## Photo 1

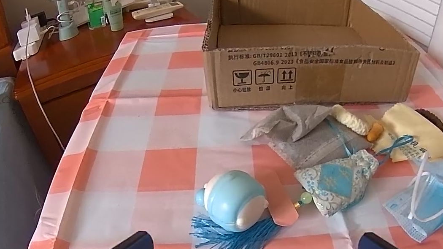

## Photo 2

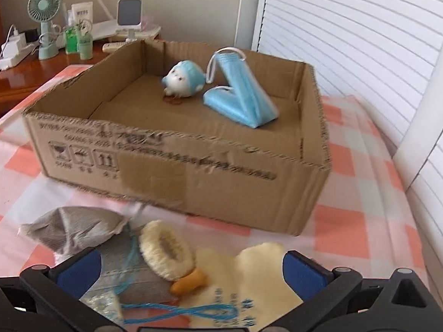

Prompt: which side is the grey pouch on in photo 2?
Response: Left.

